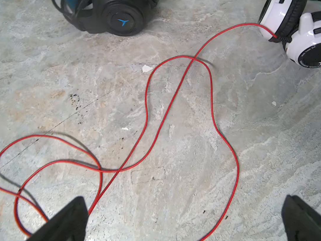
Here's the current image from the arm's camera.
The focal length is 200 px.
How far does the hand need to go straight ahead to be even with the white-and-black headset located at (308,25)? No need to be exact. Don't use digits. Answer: Twenty-six centimetres.
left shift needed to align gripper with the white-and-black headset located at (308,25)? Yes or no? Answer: No.
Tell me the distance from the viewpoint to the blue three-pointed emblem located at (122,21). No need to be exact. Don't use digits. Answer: Thirty-five centimetres.
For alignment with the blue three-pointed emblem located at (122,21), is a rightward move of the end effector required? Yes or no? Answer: No.
